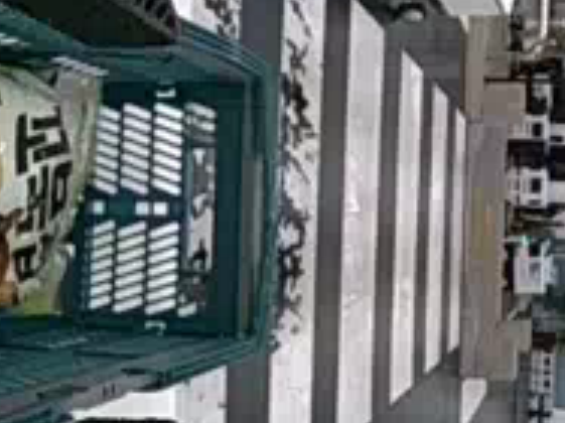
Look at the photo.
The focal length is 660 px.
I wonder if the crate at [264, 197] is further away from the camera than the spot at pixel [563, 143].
No.
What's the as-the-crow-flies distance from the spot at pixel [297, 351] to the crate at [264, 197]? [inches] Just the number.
92.0
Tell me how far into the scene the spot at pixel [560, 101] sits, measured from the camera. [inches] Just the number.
359.1
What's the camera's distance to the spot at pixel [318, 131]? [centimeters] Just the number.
289.1
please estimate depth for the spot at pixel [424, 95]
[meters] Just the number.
4.611
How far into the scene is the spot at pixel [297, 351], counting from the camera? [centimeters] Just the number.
274.5
